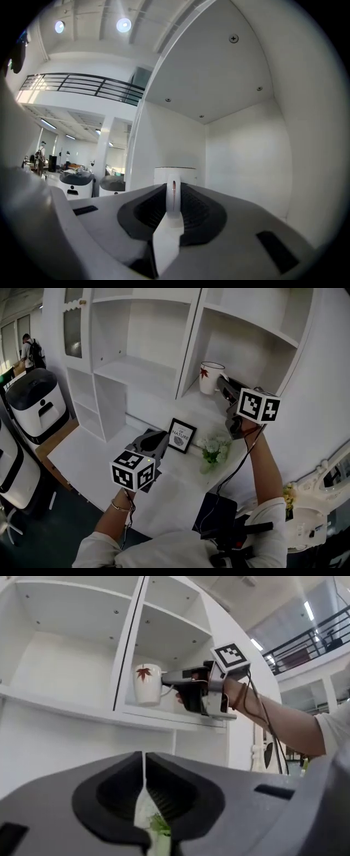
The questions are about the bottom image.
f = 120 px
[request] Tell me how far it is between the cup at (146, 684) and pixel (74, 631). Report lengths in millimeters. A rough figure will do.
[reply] 388 mm
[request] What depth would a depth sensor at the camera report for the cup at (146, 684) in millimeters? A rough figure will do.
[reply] It's about 264 mm away.
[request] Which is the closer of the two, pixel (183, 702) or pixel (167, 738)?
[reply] Pixel (183, 702) is closer to the camera.
